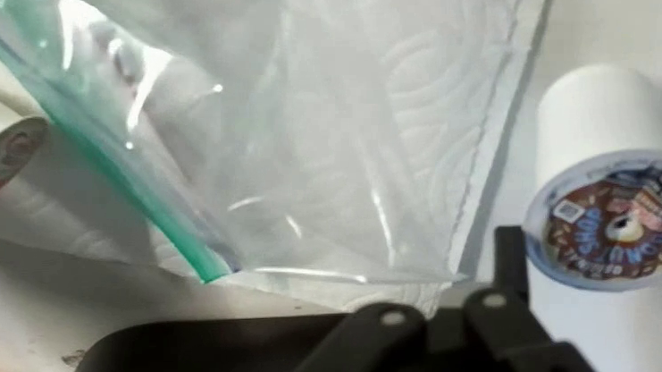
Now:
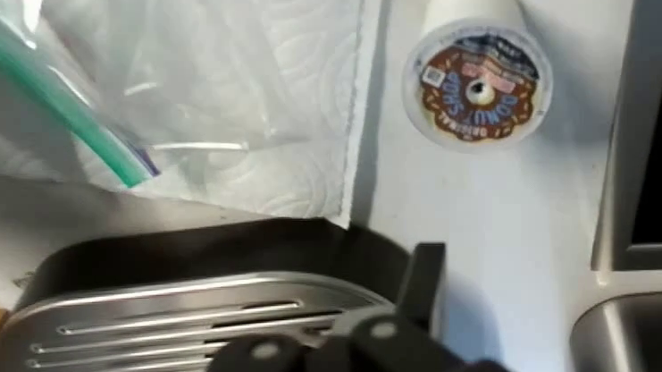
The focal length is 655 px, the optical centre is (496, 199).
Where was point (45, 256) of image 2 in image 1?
[100, 335]
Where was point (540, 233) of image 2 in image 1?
[648, 344]
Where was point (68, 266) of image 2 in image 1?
[124, 354]
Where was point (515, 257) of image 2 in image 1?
[614, 367]
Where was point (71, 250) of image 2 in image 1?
[130, 333]
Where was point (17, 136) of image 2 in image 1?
[87, 214]
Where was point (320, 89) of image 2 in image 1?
[429, 185]
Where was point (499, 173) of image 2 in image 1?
hidden
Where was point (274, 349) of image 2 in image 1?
on the gripper
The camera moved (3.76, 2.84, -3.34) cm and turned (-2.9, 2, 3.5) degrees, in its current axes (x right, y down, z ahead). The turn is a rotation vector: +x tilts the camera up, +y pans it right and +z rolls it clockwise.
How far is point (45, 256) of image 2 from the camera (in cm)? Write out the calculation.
In image 1: (100, 335)
Lens distortion: small
Corrected for the turn = (100, 335) rotated by (2.9, -2, -3.5) degrees = (81, 328)
Parallax in y = 328 − 256 = 72 px
Pixels from centre = 328 − 199 = 129 px
Depth = (focal length × move down − pixels from centre × move ahead) ÷ parallax = (655 × 2.84 − 129 × (-3.34)) ÷ 72 = (1860.2 − (-430.86)) ÷ 72 = 2291.06 ÷ 72 = 31.8 cm
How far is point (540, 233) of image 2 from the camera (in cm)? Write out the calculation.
In image 1: (648, 344)
Lens distortion: small
Corrected for the turn = (648, 344) rotated by (2.9, -2, -3.5) degrees = (630, 300)
Parallax in x = 630 − 540 = 90 px
Pixels from centre = 630 − 496 = 134 px
Depth = (focal length × move right − pixels from centre × move ahead) ÷ parallax = (655 × 3.76 − 134 × (-3.34)) ÷ 90 = (2462.8 − (-447.56)) ÷ 90 = 2910.36 ÷ 90 = 32.3 cm
